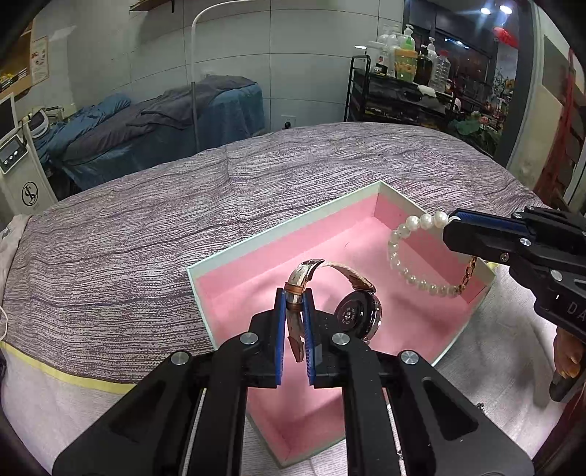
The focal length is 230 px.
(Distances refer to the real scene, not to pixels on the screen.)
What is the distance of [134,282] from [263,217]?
165 millimetres

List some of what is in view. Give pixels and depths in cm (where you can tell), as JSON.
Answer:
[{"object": "wristwatch", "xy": [359, 314], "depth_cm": 13.5}, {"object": "bottle rack", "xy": [403, 84], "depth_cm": 56.2}, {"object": "grey-purple striped bedspread", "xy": [146, 238], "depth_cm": 24.0}, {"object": "pearl bracelet", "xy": [403, 264]}, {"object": "yellow band", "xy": [64, 376]}]

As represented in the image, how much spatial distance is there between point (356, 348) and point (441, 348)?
3.26 inches

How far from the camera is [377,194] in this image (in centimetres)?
22.0

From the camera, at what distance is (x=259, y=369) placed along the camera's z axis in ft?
0.222

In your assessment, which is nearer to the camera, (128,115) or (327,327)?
(327,327)

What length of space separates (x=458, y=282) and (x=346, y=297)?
0.382 feet

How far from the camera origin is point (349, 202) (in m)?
0.205

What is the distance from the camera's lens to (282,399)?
0.421 feet

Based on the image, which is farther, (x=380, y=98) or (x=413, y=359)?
(x=380, y=98)

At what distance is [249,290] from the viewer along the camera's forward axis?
7.59 inches

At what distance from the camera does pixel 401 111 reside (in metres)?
0.640

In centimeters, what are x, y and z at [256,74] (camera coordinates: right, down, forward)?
(-21.4, -97.2, 108.3)

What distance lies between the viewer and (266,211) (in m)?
0.263

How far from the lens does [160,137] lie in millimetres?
693

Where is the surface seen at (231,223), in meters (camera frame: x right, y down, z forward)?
(-0.069, -0.015, 0.250)

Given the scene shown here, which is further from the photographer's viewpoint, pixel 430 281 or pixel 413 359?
pixel 430 281

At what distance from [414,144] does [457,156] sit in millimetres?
117
